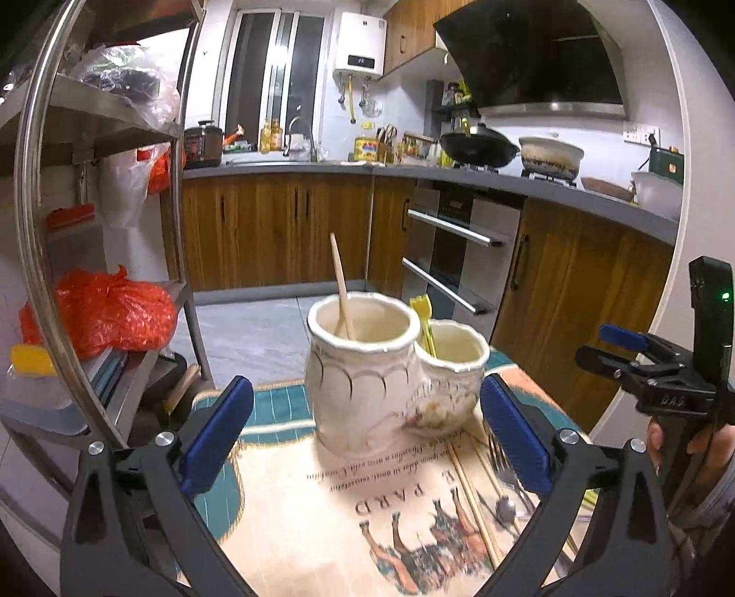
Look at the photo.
Distance of the point at (x=136, y=208) from the lens? Measure in centimetres. Reply in plain English. -> From the viewpoint of this photo, the point at (x=136, y=208) is 68.0 cm away.
State how much farther from the camera the point at (x=386, y=179) is than the point at (x=479, y=274). Measure in centimetres. Reply in plain English. -> The additional distance from the camera to the point at (x=386, y=179), beyond the point at (x=479, y=274), is 55.5 cm.
From where this photo was taken, how far away is the point at (x=297, y=436)? Measure in centimetres. Reply in plain English. -> The estimated depth of the point at (x=297, y=436) from the camera is 24.9 cm.
Compute the depth of the point at (x=401, y=294) in camera coordinates. Measure in centimetres. Reply in plain English. -> From where the picture was taken, the point at (x=401, y=294) is about 133.4 cm away.
